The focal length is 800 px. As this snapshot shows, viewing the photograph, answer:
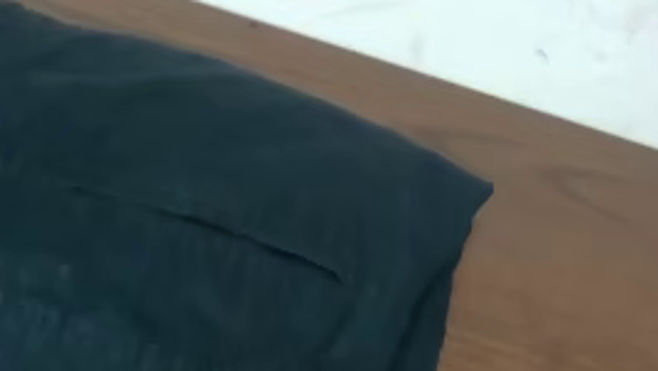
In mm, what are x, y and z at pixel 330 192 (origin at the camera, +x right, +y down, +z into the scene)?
(2, 3, 348)

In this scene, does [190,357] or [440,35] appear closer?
[190,357]

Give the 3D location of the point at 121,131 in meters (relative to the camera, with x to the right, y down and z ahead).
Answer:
(-0.084, -0.022, 0.344)

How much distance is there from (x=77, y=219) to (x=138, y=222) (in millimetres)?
21

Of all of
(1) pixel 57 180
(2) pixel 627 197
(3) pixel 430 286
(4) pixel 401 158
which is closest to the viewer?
(1) pixel 57 180

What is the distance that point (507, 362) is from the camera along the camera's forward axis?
347 millimetres

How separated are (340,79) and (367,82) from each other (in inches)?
0.76

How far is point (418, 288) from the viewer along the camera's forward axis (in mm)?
330

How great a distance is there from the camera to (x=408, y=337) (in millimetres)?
330

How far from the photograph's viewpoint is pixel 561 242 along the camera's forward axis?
0.439 meters

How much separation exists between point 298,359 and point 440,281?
11.1 centimetres

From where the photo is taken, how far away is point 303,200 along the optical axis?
1.116 feet

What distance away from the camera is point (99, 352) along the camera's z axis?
264mm

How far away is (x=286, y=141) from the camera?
0.370m

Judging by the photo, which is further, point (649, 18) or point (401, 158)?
point (649, 18)

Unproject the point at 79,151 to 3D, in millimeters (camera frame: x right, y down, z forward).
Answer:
(-96, -13, 330)

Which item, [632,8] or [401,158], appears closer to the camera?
[401,158]

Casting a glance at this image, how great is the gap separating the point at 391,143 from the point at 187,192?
119 mm

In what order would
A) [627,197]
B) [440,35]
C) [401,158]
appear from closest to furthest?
[401,158], [627,197], [440,35]

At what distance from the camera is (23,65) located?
1.214 feet

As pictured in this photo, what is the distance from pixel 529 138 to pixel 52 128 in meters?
0.321

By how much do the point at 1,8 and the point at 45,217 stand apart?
164mm

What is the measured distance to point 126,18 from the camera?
0.562 meters
